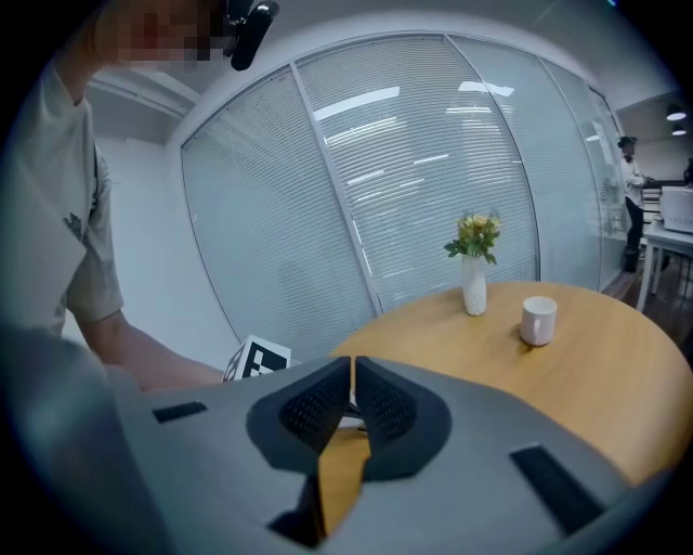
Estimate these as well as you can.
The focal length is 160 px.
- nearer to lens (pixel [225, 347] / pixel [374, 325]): Pixel [374, 325]
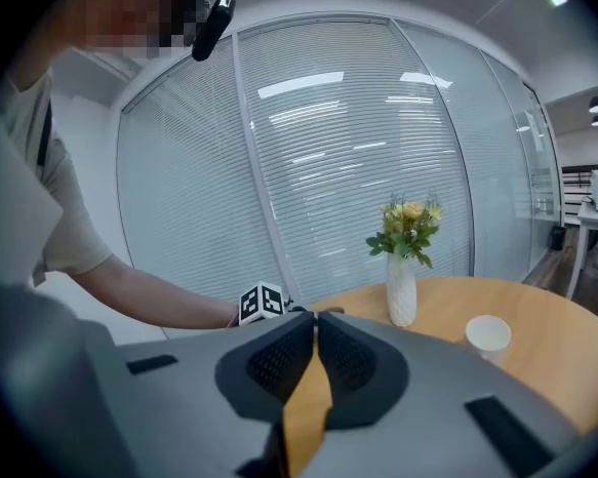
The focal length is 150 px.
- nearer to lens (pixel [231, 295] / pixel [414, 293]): Pixel [414, 293]
